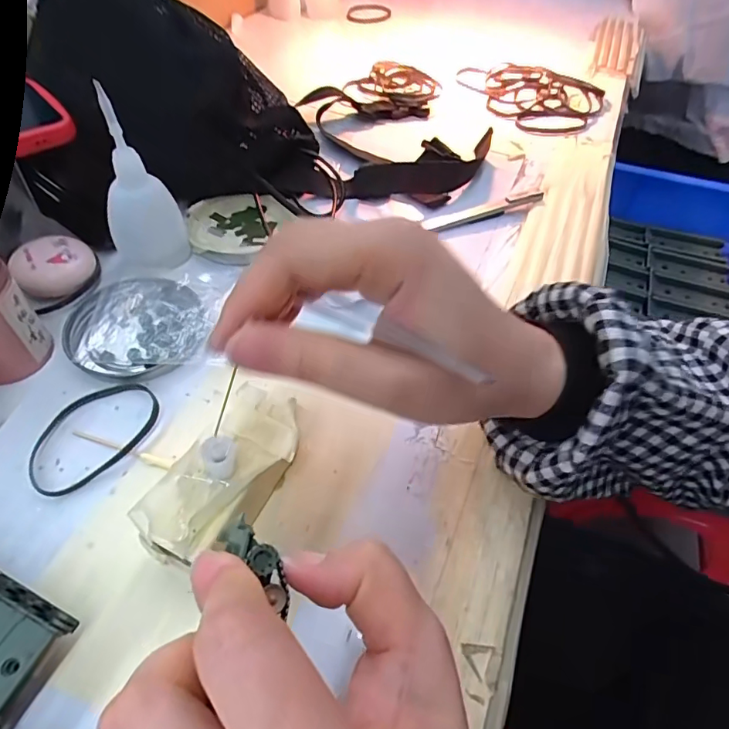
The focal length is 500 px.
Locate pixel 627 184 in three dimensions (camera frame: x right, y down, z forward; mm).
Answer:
(341, -233, 646)

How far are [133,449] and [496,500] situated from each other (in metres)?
0.19

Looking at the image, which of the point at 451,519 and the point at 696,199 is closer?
the point at 451,519

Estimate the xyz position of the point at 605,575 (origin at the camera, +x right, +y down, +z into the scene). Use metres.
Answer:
(0.196, 0.171, 0.403)

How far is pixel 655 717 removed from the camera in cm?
35.3

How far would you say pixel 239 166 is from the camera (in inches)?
14.46

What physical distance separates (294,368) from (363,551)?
0.06m

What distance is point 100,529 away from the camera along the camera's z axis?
23.3 cm

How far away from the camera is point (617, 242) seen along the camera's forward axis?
2.144 feet

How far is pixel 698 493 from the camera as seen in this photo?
277 millimetres

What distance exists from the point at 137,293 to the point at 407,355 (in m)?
0.22

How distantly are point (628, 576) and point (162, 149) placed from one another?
1.600 feet

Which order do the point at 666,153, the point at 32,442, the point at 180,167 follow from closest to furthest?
the point at 32,442
the point at 180,167
the point at 666,153

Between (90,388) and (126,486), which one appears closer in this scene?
(126,486)

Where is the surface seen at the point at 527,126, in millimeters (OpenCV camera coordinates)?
(163, -239, 499)

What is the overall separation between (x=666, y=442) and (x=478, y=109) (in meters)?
0.43

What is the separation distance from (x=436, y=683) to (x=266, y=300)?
0.12 meters

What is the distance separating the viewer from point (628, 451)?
0.24 m

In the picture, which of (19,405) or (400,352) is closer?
(400,352)

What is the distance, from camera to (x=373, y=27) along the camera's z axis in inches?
27.59

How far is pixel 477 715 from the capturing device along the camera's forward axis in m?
0.20

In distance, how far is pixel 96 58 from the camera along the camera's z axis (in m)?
0.32

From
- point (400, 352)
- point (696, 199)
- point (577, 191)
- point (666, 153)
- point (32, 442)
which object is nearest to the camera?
point (400, 352)
